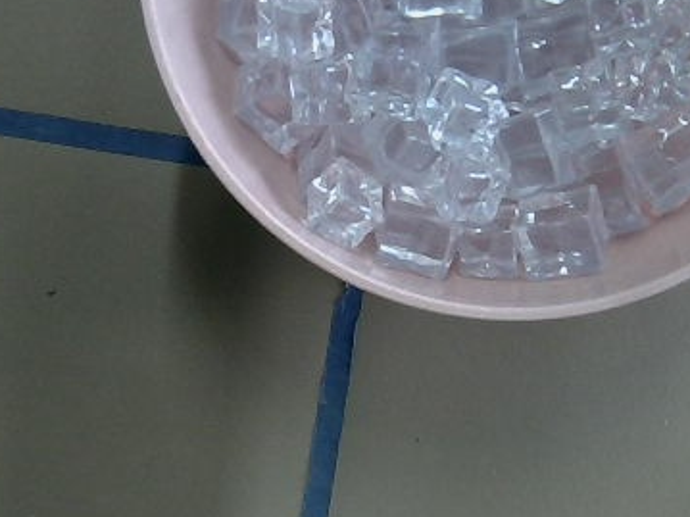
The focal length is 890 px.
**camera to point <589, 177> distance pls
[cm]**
28.5 centimetres or so.

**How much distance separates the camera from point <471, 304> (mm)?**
The camera is 246 millimetres from point <471, 304>.

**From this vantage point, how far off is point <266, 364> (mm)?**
The camera is 339 millimetres from point <266, 364>.

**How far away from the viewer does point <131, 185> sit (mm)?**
About 345 millimetres.

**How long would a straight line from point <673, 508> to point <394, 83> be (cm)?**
I get 19.4 centimetres.

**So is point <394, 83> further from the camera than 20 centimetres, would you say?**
yes

